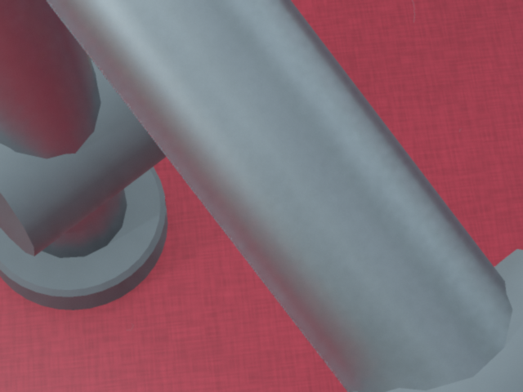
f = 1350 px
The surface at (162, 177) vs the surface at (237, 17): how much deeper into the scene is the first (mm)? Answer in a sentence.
Behind the surface at (237, 17), at a greater camera distance, sits the surface at (162, 177), by 541 mm.
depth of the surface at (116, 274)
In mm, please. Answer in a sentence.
As far as I can tell, the surface at (116, 274) is 1010 mm from the camera.
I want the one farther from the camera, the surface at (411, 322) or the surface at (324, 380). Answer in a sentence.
Between the surface at (411, 322) and the surface at (324, 380), the greater distance from the camera belongs to the surface at (324, 380).
